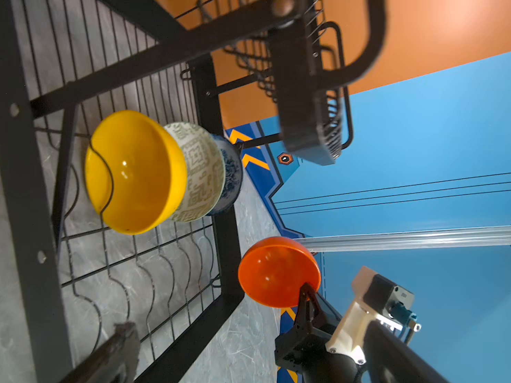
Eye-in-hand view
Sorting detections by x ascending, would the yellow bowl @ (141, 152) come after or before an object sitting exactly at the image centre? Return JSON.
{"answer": "before"}
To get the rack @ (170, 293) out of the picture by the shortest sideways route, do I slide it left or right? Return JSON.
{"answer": "left"}
